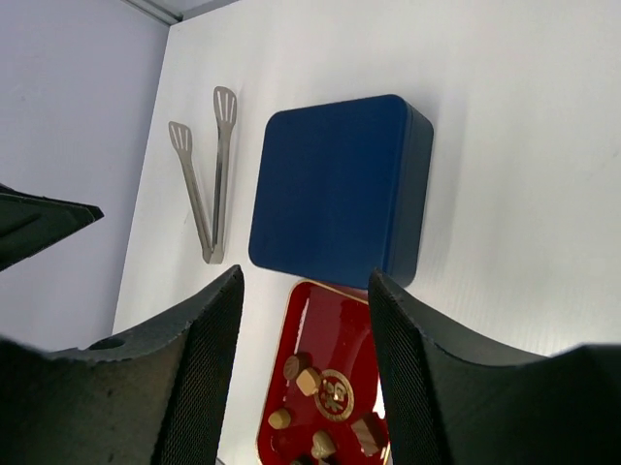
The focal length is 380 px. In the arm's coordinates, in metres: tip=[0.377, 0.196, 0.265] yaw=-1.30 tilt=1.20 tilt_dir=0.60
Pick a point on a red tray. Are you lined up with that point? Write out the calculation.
Red tray: pixel (326, 325)
Going straight down, the gripper lands at: (484, 296)
Gap right in the picture ~ -0.177 m
Gap up in the picture ~ -0.029 m
Picture right, in the arm's axes = (cos(yaw), sin(yaw)) = (cos(-1.30), sin(-1.30)) = (0.267, -0.964)
Picture up, in the arm's axes = (-sin(yaw), cos(yaw)) = (0.964, 0.267)
Move = gap right * picture right + gap up * picture up = -0.177 * (0.267, -0.964) + (-0.029) * (0.964, 0.267) = (-0.075, 0.163) m
Target = tip + move = (0.377, 0.196) + (-0.075, 0.163) = (0.302, 0.359) m
Length of the move = sqrt((-0.075)**2 + 0.163**2) = 0.179 m
Lined up (within 0.02 m)? 0.179 >= 0.02, so no
